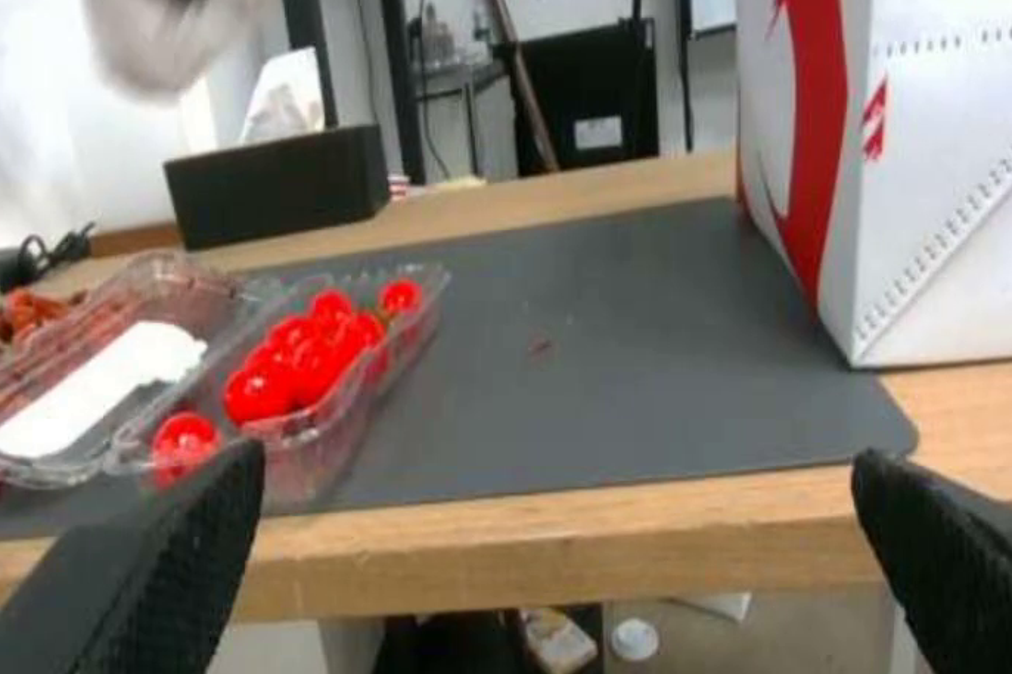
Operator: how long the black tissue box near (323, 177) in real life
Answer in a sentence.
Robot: The real-world length of the black tissue box near (323, 177) comes to approximately 24.2 cm.
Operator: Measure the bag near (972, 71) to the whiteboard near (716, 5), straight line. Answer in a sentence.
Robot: The estimated distance from the whiteboard near (716, 5) to the bag near (972, 71) is 240.1 cm.
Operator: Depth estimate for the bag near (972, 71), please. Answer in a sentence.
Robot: Measured from the camera, the bag near (972, 71) is 25.9 cm away.
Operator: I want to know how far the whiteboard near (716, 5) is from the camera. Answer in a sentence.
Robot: The camera sees the whiteboard near (716, 5) at a depth of 238.3 cm.
